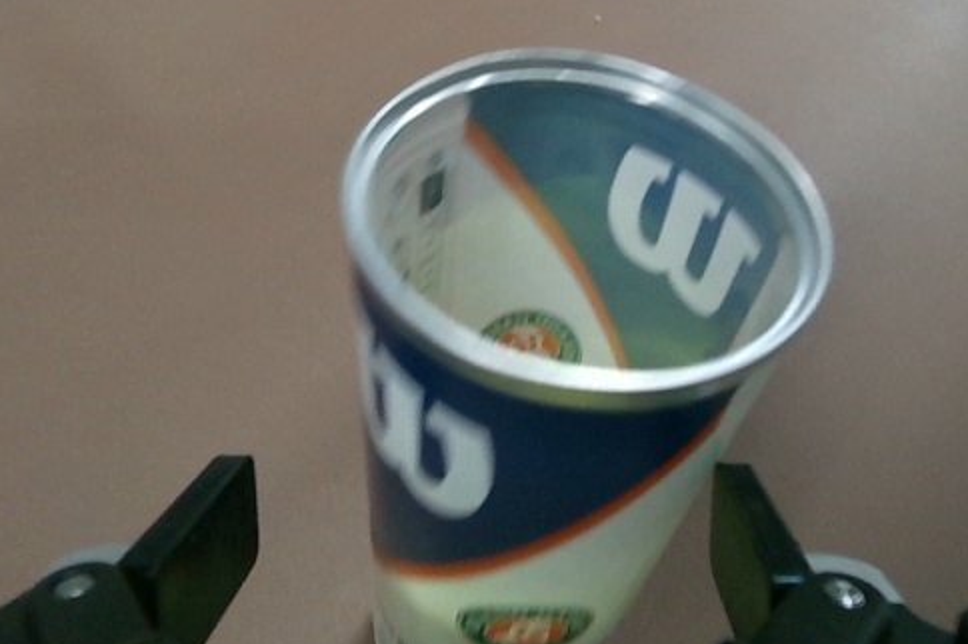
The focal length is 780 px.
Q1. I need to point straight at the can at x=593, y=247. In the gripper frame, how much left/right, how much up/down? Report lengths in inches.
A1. To center the can at x=593, y=247 on the tool axis, the gripper moves 0.9 in right and 2.1 in up.

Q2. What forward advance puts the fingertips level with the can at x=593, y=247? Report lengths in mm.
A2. Projected onto the approach axis, the distance from the fingertips to the can at x=593, y=247 comes to 12 mm.

